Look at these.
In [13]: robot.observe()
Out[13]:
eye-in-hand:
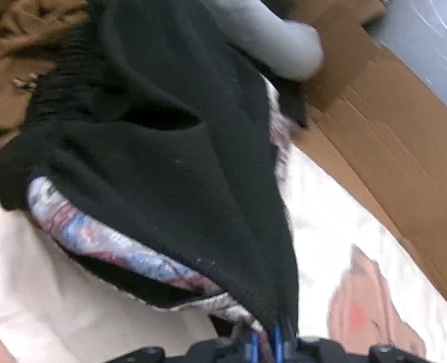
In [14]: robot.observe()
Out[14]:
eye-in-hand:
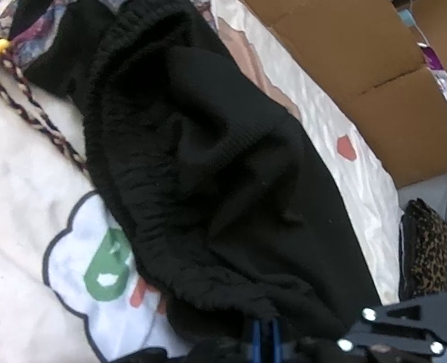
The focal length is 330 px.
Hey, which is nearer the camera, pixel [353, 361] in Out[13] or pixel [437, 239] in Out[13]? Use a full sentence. From the camera's viewpoint, the closer of pixel [353, 361] in Out[13] and pixel [437, 239] in Out[13] is pixel [353, 361] in Out[13].
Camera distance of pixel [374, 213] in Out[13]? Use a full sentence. Measured from the camera, pixel [374, 213] in Out[13] is 53.7 centimeters away.
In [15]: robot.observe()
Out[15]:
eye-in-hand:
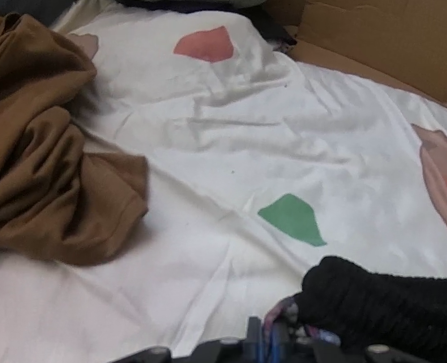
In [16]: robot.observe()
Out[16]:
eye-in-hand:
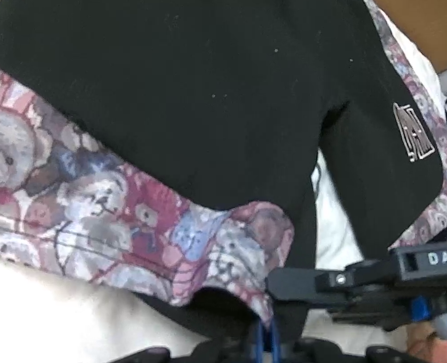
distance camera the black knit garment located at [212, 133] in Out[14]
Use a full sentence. Looking through the camera, the black knit garment located at [212, 133] in Out[14] is about 19.9 centimeters away.
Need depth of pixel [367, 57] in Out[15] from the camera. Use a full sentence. The camera depth at pixel [367, 57] in Out[15] is 48.4 centimeters.
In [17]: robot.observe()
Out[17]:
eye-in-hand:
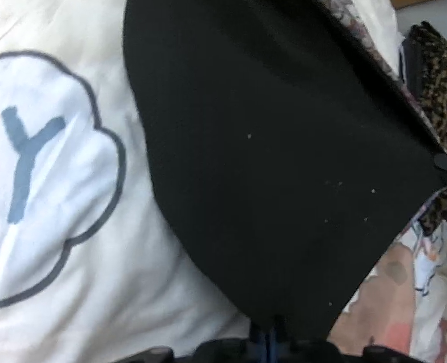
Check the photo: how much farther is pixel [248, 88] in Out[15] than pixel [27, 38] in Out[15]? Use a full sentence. The distance from the camera to pixel [248, 88] in Out[15] exceeds that to pixel [27, 38] in Out[15] by 11.2 centimeters.
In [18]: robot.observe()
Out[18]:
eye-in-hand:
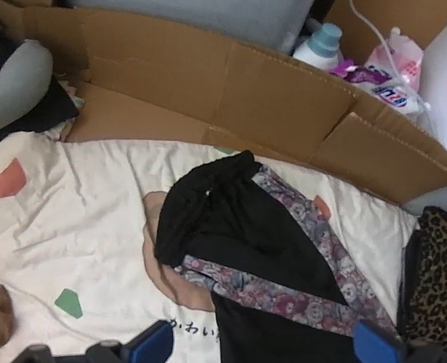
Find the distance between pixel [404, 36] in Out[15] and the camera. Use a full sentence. The camera sees pixel [404, 36] in Out[15] at a depth of 43.0 centimeters.
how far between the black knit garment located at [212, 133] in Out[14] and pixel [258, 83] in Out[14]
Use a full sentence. The real-world distance between the black knit garment located at [212, 133] in Out[14] and pixel [258, 83] in Out[14] is approximately 24.2 centimeters.
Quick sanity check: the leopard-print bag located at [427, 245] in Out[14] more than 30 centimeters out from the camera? Yes
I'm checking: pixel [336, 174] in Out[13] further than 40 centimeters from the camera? Yes
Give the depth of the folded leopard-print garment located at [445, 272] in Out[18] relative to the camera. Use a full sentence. The camera depth at the folded leopard-print garment located at [445, 272] in Out[18] is 50.5 centimeters.
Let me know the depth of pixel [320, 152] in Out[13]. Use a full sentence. From the lens, pixel [320, 152] in Out[13] is about 58.4 centimeters away.
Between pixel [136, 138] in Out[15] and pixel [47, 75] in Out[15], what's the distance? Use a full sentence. Taking depth into account, pixel [136, 138] in Out[15] and pixel [47, 75] in Out[15] are 10.3 centimeters apart.
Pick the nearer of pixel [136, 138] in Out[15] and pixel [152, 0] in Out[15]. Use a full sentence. Of pixel [136, 138] in Out[15] and pixel [152, 0] in Out[15], the shallower in depth is pixel [136, 138] in Out[15].
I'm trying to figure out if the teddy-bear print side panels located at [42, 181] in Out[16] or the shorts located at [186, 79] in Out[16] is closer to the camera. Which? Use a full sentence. From the camera's viewpoint, the closer of the teddy-bear print side panels located at [42, 181] in Out[16] and the shorts located at [186, 79] in Out[16] is the teddy-bear print side panels.
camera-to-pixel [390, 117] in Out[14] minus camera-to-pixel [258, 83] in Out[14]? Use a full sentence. From the viewpoint, pixel [390, 117] in Out[14] is farther than pixel [258, 83] in Out[14] by approximately 17.0 centimeters.
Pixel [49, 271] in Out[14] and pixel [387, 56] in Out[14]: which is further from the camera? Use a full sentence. Of pixel [49, 271] in Out[14] and pixel [387, 56] in Out[14], the more distant from the viewpoint is pixel [387, 56] in Out[14].
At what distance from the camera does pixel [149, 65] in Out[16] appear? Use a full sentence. The z-distance from the camera to pixel [149, 65] in Out[16] is 19.1 centimeters.
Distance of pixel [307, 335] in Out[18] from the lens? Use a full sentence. From the lens, pixel [307, 335] in Out[18] is about 46.6 centimeters away.
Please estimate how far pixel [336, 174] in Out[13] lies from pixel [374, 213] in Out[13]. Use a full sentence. Between pixel [336, 174] in Out[13] and pixel [374, 213] in Out[13], the distance is 9.8 centimeters.
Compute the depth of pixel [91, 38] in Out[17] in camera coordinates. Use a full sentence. The range from the camera to pixel [91, 38] in Out[17] is 15.1 centimeters.
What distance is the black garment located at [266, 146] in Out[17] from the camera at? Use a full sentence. The camera depth at the black garment located at [266, 146] in Out[17] is 18.5 centimeters.
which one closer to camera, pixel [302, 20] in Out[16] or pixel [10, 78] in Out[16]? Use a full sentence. Of the two, pixel [302, 20] in Out[16] and pixel [10, 78] in Out[16], the one nearest the camera is pixel [10, 78] in Out[16].
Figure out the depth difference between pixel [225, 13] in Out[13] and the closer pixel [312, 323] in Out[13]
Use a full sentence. With pixel [312, 323] in Out[13] set to zero depth, pixel [225, 13] in Out[13] sits at 12.7 centimeters.
